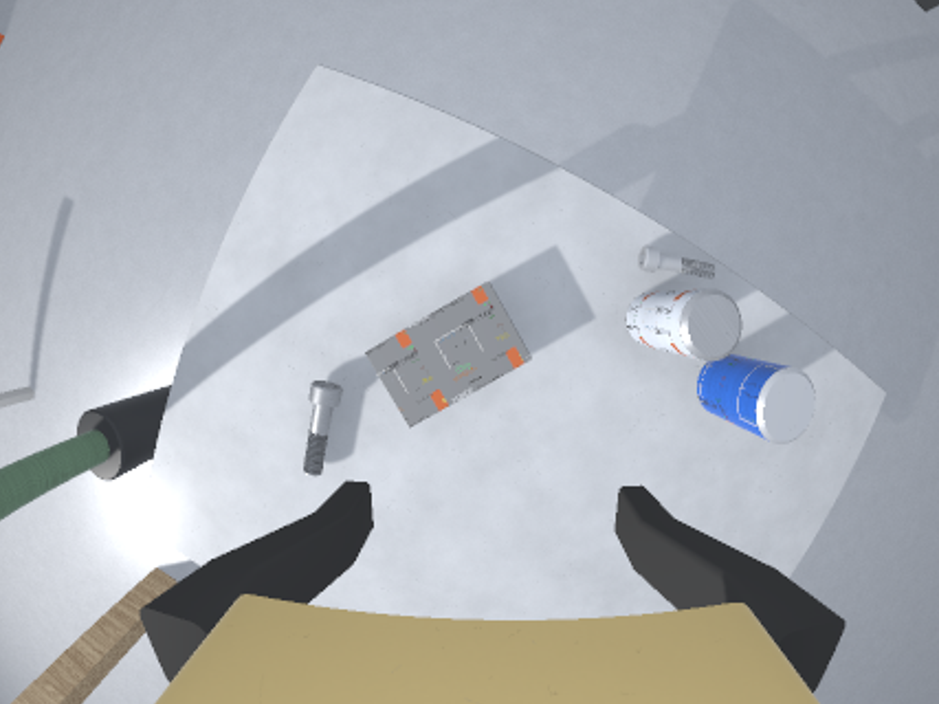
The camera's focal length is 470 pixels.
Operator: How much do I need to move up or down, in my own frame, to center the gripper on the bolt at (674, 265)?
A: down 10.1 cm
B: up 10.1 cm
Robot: B
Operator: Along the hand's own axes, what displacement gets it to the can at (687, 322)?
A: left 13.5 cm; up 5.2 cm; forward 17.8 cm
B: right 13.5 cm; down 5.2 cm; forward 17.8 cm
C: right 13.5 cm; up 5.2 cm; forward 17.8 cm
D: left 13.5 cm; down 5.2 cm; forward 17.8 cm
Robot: C
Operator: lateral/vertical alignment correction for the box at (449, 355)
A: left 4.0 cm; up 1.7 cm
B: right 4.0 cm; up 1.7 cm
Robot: A
